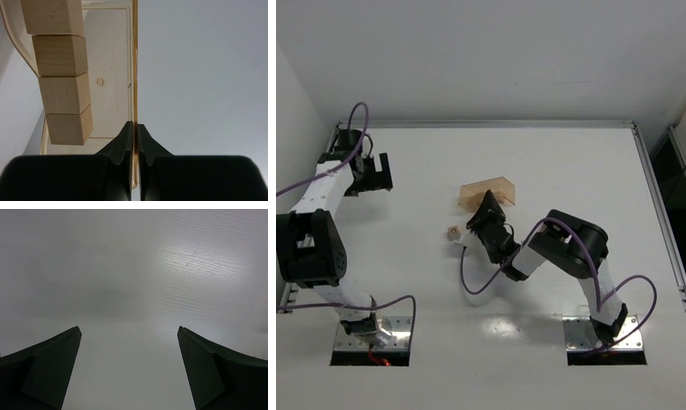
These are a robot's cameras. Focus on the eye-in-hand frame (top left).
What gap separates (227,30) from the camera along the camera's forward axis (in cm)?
54.0

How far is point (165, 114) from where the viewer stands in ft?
2.240

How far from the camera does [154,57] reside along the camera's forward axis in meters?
0.570

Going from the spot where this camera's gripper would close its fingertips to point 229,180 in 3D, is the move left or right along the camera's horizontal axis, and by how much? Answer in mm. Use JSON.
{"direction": "right", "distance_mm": 20}

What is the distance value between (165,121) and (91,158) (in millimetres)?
680

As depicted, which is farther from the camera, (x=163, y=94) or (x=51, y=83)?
(x=163, y=94)

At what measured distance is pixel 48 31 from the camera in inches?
4.71

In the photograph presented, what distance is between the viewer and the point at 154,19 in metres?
0.508

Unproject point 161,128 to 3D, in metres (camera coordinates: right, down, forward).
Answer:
(0.107, 0.112, 0.715)

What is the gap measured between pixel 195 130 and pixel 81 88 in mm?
660

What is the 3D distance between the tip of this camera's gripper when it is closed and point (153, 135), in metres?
0.598

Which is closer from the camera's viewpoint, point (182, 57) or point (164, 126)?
point (182, 57)

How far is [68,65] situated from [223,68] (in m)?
0.601

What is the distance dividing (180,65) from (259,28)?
0.902 ft

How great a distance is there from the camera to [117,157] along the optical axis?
0.238ft

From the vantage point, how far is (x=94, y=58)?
0.566 ft

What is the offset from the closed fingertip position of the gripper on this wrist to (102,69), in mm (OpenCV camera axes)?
(-34, -57, 27)

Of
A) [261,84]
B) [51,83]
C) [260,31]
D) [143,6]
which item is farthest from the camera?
[261,84]

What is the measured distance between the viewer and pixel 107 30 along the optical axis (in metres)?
0.163

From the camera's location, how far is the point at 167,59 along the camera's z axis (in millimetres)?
576

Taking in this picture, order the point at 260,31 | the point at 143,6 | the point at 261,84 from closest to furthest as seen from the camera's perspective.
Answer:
1. the point at 143,6
2. the point at 260,31
3. the point at 261,84

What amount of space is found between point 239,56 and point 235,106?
199mm

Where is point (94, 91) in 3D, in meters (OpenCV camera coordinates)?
(-0.047, -0.012, 0.182)

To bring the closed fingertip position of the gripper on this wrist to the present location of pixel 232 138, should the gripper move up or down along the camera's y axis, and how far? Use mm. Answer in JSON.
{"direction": "down", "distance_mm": 135}

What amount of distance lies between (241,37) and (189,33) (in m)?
0.179

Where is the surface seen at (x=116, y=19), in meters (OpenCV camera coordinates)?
(-0.020, -0.081, 0.159)

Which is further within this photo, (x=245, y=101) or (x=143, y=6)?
(x=245, y=101)
